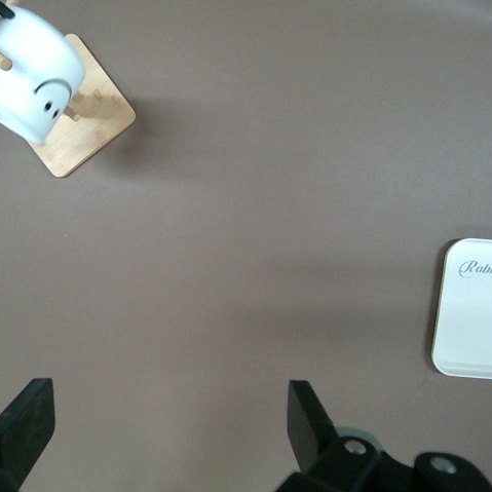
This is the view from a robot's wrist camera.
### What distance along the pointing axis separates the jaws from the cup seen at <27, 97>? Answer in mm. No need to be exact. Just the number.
183

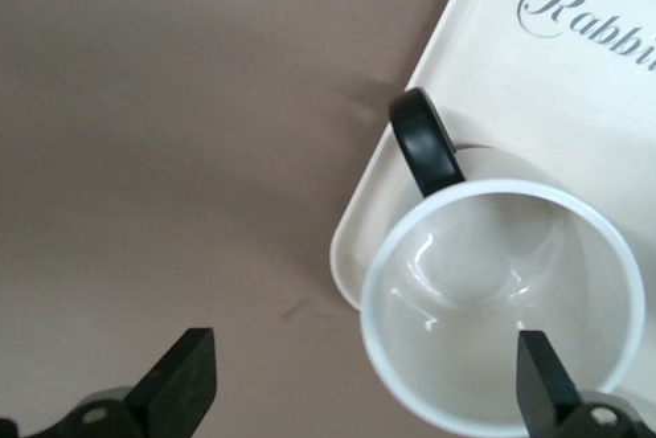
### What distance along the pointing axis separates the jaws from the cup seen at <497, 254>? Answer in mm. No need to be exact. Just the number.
94

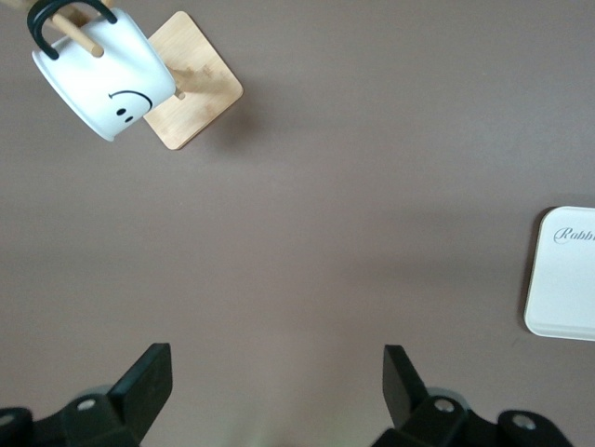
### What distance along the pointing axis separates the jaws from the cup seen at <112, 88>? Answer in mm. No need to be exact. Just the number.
159

